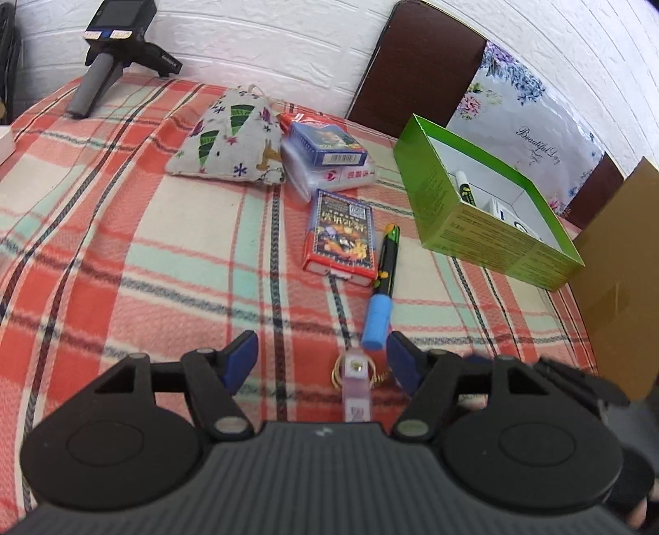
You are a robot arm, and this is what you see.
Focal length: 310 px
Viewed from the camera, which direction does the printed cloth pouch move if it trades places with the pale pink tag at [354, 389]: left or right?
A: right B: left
A: right

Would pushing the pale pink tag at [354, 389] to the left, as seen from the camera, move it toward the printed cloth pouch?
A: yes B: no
A: yes

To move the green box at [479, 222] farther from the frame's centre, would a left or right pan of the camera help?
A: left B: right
A: left

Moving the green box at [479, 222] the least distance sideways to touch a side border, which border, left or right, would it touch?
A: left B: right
B: right

